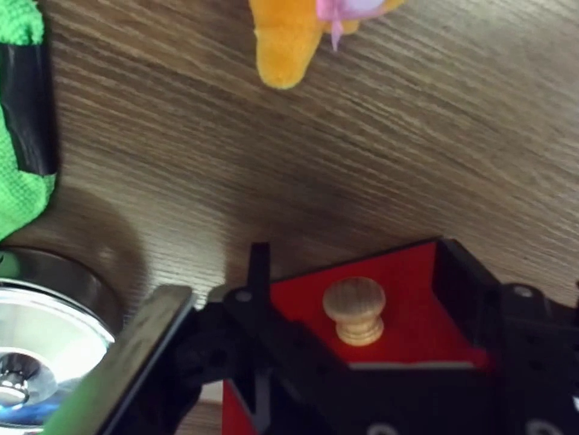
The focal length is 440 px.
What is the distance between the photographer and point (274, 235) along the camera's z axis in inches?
8.54

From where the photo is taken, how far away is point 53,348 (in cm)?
18.6

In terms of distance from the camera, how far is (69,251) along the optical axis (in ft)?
0.68

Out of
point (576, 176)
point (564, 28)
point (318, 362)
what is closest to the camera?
point (318, 362)

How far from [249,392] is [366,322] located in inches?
3.04

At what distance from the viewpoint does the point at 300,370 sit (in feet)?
0.28

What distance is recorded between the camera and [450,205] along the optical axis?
219mm

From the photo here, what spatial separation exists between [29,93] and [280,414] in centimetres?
15.1

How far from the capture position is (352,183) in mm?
207

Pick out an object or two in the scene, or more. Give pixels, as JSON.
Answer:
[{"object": "round wooden knob", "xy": [355, 309]}]

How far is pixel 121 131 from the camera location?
7.23 inches

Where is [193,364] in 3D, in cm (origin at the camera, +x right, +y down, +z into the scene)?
(-2.5, 3.8, 11.3)

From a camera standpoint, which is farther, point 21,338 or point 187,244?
point 187,244

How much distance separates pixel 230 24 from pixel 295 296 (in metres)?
0.12

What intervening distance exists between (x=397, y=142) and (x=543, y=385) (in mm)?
135

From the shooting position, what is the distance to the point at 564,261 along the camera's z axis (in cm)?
24.5

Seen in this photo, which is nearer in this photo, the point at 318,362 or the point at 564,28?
the point at 318,362

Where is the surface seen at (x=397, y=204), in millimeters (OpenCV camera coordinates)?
(52, -6, 215)
